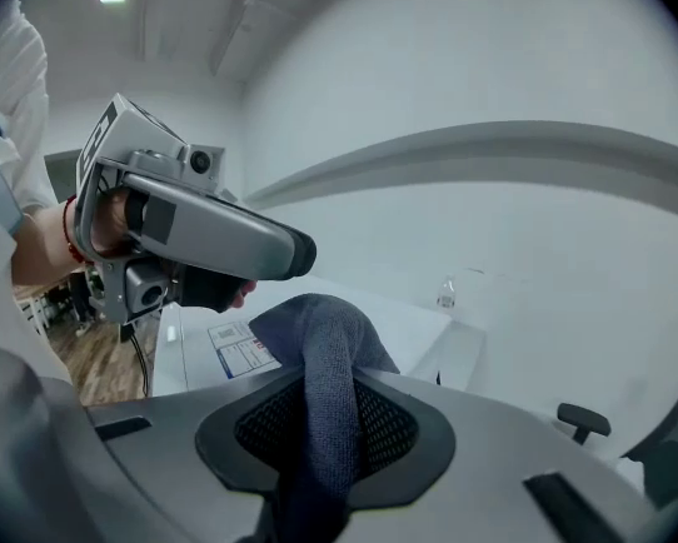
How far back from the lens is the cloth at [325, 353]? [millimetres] 93 mm
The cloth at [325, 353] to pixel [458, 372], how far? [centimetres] 55.4 cm
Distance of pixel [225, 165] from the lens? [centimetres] 186.9 cm
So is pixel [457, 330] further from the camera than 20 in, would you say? yes
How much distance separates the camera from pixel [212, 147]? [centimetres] 174.2 cm
